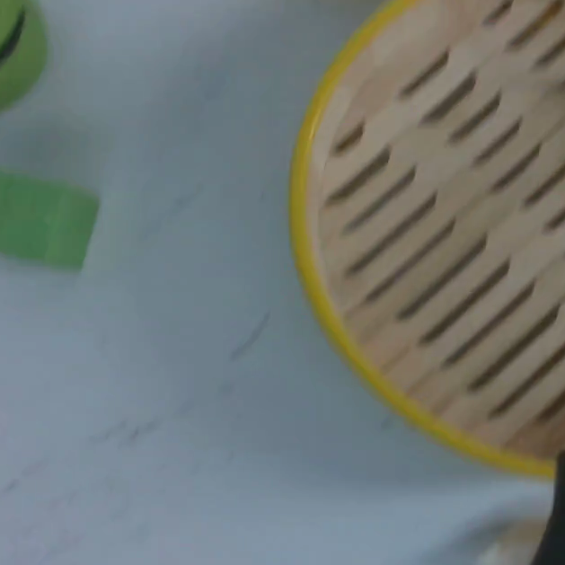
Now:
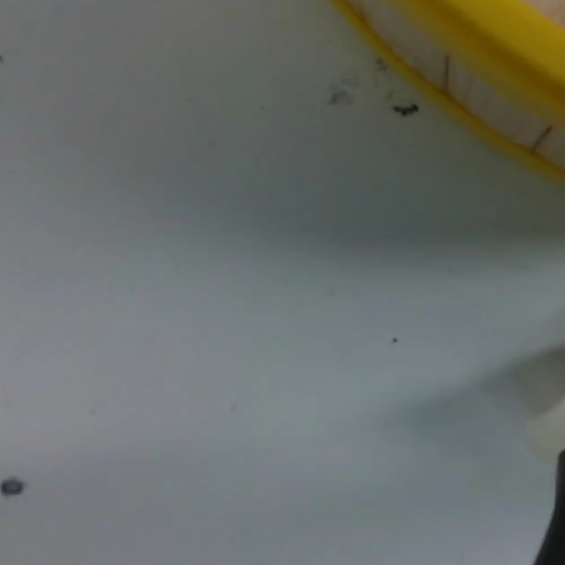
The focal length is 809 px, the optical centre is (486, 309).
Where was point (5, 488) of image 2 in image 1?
out of view
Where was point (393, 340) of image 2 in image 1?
out of view
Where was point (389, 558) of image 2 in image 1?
out of view
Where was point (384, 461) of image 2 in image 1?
out of view
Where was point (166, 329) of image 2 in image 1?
out of view
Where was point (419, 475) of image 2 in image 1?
out of view
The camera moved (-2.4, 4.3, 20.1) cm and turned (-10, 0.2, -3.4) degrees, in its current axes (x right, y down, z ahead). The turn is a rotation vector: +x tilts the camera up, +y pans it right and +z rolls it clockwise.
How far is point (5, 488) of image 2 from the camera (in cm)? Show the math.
Same point in image 1: out of view, so can't triangulate
Estimated depth ≈ 15.7 cm
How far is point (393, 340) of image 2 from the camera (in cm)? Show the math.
Same point in image 1: out of view, so can't triangulate
Estimated depth ≈ 16.1 cm
